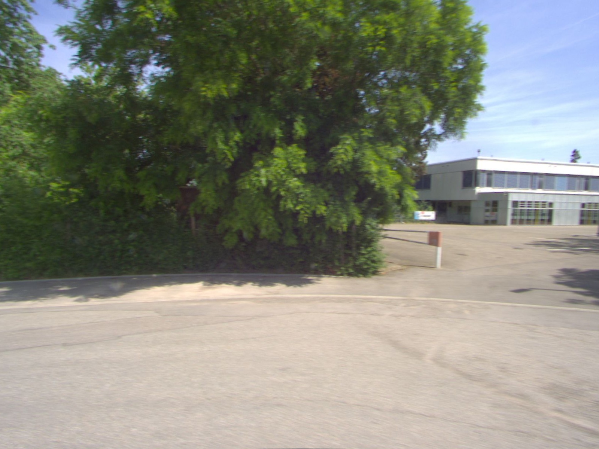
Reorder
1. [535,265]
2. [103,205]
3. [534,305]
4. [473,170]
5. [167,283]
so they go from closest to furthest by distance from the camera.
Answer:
[534,305] < [167,283] < [103,205] < [535,265] < [473,170]

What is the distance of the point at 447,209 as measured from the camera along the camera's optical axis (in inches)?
2144

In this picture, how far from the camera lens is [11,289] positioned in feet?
26.9

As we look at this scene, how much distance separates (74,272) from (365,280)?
750cm

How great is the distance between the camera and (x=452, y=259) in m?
12.3

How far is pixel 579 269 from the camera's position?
33.5 feet

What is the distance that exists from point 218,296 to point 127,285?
2502 millimetres

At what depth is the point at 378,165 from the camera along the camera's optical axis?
8.28m

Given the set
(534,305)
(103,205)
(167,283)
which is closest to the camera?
(534,305)

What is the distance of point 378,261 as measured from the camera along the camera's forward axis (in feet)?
31.8

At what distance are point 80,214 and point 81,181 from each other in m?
1.07

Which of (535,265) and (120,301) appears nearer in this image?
(120,301)

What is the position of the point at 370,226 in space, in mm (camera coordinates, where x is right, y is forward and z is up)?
(1877, 9659, -53)

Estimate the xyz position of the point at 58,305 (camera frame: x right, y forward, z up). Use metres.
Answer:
(-4.53, 6.90, -1.48)

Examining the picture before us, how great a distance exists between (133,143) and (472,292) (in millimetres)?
8574

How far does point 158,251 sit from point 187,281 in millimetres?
1531

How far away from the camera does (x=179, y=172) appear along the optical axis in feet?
30.7

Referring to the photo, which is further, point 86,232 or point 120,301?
point 86,232

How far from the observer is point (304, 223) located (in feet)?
31.0

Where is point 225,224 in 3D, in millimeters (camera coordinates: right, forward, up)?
(-1997, 9925, 6)

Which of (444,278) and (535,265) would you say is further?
(535,265)

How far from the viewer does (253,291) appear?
8.01m

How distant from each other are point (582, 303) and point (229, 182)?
770 cm
